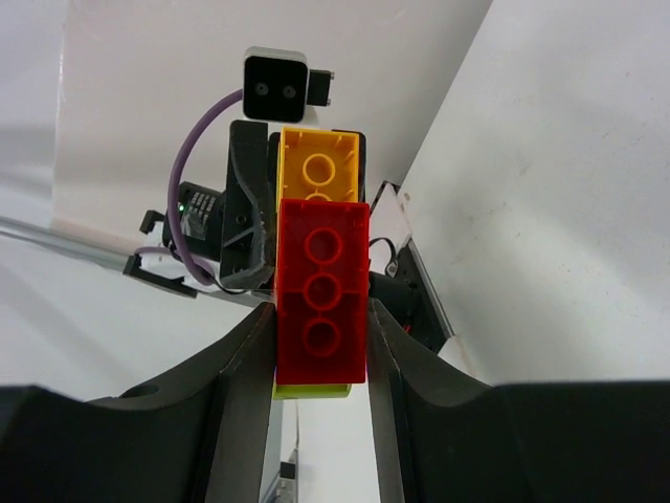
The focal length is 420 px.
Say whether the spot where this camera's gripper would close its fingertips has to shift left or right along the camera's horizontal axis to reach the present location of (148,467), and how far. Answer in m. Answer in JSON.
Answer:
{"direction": "left", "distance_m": 0.019}

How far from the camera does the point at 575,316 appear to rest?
277mm

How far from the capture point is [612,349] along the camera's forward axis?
0.244 m

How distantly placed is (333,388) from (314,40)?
23.67 inches

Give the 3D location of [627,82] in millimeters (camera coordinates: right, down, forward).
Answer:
(207, -123, 291)

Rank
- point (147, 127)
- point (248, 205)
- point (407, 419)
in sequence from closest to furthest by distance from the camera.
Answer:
point (407, 419) < point (248, 205) < point (147, 127)

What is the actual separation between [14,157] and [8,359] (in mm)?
467

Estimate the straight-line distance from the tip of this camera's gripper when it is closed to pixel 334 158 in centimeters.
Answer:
5.8

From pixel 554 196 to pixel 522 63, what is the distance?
0.188 metres

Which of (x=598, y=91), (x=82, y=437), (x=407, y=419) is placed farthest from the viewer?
(x=598, y=91)

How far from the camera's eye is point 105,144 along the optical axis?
67.0 centimetres

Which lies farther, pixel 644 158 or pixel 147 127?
pixel 147 127

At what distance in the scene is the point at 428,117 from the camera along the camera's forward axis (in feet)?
2.292

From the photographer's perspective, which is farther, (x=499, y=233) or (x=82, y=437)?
(x=499, y=233)

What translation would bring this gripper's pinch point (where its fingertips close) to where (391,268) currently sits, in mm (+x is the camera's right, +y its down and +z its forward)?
(83, 1, 450)

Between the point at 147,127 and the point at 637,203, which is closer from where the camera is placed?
the point at 637,203

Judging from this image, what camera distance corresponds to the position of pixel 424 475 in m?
0.061

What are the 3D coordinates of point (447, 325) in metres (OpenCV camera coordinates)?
(0.114, 0.073, 0.426)

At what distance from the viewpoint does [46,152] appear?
70.5 centimetres

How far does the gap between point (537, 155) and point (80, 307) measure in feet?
2.865

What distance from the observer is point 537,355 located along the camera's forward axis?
0.976 ft

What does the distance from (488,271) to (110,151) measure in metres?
0.621

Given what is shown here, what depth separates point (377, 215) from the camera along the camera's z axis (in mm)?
740

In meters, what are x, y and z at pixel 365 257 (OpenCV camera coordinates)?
(0.010, 0.001, 0.145)

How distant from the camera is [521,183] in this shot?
376 mm

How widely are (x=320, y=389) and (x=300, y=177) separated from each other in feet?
0.261

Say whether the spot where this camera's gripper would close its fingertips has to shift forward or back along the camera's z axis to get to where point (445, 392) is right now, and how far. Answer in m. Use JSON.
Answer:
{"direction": "back", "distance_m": 0.081}
